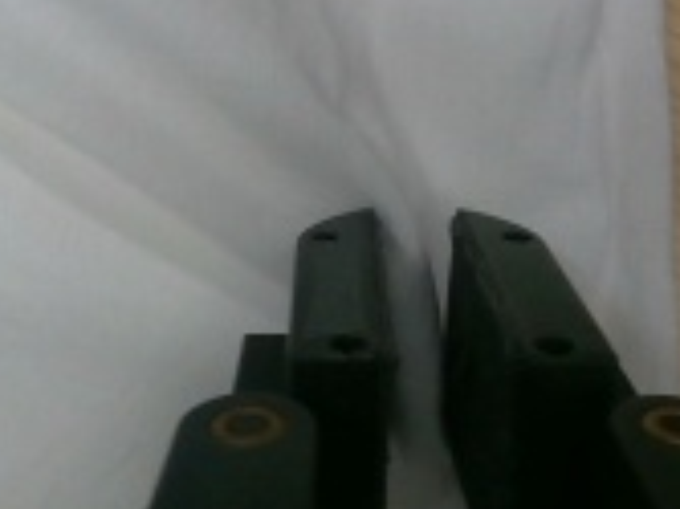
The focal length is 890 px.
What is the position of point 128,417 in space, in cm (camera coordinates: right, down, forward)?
(-2.4, 1.9, 10.1)

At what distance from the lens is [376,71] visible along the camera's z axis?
0.113m

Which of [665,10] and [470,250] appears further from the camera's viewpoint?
[665,10]

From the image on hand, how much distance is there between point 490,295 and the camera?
0.084m

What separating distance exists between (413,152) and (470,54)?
0.050 ft

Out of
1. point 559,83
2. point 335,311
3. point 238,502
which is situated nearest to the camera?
point 238,502

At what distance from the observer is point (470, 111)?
111 millimetres

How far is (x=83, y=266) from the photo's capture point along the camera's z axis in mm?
107

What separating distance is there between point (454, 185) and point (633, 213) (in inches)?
0.84

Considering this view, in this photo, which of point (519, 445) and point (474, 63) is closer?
point (519, 445)

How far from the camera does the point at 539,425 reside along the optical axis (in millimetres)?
75

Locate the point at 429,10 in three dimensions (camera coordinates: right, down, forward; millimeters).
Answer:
(12, -31, 114)

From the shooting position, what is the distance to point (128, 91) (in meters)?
0.112

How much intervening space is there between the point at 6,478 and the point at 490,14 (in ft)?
0.266

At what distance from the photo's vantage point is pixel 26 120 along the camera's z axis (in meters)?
0.113

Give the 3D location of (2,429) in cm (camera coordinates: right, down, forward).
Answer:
(-3.8, 2.0, 10.0)

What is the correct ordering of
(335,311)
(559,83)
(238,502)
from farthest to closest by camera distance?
(559,83) → (335,311) → (238,502)

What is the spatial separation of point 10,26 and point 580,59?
7.4cm

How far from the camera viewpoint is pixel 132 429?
10.0cm

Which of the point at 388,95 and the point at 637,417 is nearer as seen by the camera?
the point at 637,417

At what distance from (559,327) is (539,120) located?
0.128 feet

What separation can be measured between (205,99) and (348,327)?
0.044 m

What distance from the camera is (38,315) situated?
4.14 inches
